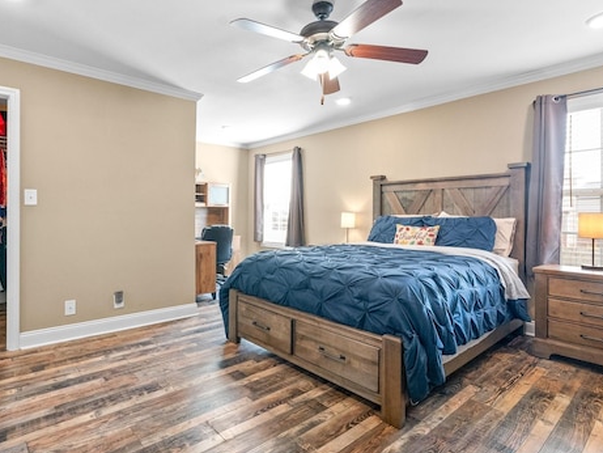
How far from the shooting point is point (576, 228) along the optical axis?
3483 mm

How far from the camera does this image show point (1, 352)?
107 inches

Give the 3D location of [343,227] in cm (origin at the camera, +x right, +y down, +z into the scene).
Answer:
(54, -1, 503)

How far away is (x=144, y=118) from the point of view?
3443 millimetres

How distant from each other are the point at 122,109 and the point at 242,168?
3.49 metres

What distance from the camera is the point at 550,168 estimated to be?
341cm

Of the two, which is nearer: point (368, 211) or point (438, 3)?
point (438, 3)

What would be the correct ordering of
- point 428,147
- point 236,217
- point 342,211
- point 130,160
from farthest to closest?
point 236,217
point 342,211
point 428,147
point 130,160

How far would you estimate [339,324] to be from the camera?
2314 millimetres

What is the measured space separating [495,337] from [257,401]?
2004mm

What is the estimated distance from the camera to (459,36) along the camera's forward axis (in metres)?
2.73

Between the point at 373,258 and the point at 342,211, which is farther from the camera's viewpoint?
the point at 342,211

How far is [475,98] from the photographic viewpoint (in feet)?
12.9

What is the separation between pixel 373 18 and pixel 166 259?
2.89 metres

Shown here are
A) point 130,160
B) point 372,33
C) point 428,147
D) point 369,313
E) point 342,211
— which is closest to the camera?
point 369,313

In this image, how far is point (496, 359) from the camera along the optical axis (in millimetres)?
3025

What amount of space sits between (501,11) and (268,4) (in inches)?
58.9

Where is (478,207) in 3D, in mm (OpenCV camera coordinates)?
(1767, -207, 3911)

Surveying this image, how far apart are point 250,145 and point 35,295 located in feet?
14.9

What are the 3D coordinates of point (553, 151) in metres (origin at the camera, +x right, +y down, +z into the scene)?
(2.17, -0.67, 3.39)

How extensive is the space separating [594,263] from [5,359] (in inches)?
185

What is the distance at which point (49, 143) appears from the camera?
9.36 feet

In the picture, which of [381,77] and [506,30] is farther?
[381,77]
